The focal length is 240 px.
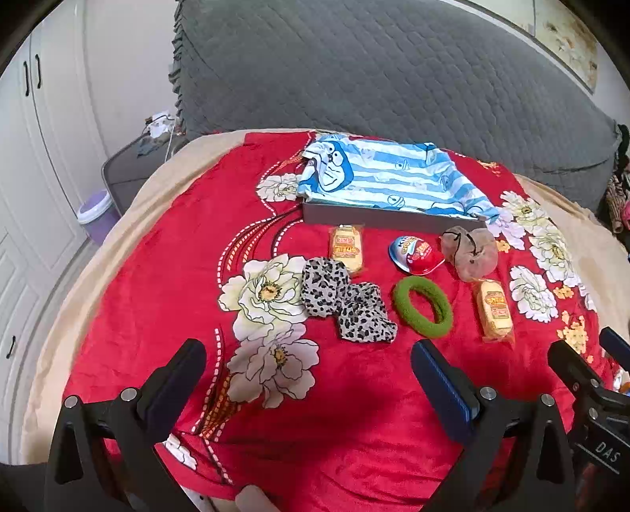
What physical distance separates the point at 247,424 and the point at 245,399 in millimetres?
24

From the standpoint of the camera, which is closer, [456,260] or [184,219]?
[456,260]

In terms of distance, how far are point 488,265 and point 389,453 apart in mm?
270

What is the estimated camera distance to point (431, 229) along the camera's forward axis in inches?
13.75

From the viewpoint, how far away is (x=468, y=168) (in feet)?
1.69

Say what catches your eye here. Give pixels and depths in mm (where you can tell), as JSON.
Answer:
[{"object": "red egg-shaped sweet", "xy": [418, 255], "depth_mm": 297}, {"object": "grey tray", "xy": [390, 220], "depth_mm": 345}, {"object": "beige scrunchie", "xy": [469, 252], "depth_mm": 290}, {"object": "lilac bin", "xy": [98, 214]}, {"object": "green ring scrunchie", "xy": [424, 306]}, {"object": "red flowered blanket", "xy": [164, 276], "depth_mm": 278}]

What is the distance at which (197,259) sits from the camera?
0.30 meters

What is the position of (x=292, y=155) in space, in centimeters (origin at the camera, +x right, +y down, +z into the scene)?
(-4.7, -21.8, 49.7)

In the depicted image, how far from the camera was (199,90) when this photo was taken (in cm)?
56.1

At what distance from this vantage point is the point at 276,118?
69.7 cm

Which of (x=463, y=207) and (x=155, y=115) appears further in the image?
(x=155, y=115)

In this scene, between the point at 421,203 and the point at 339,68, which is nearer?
the point at 421,203

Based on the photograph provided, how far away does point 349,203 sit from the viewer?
343mm

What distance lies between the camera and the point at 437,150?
45.8 cm

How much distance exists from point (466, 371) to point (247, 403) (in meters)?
0.22

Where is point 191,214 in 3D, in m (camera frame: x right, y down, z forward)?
(-0.202, -0.070, 0.362)

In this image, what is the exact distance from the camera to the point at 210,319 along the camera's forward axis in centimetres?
24.5

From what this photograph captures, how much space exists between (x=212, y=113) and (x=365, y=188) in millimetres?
579
